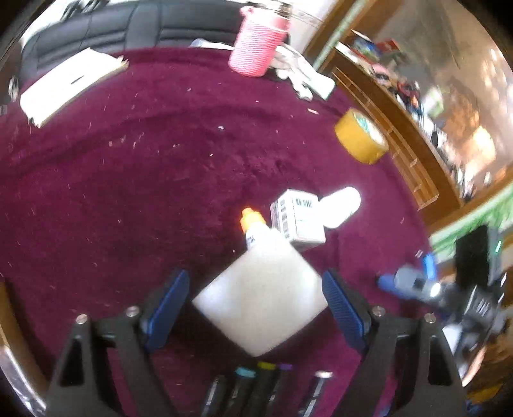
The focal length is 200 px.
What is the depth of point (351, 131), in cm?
30.5
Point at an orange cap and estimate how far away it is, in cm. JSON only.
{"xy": [252, 218], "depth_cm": 16.3}
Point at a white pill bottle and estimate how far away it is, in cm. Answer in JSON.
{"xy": [340, 207], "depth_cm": 19.3}
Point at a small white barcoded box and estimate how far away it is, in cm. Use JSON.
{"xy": [298, 218], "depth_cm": 15.9}
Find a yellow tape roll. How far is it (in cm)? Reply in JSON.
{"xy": [361, 136], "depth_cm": 29.6}
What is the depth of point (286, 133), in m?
0.265
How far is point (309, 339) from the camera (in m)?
0.152
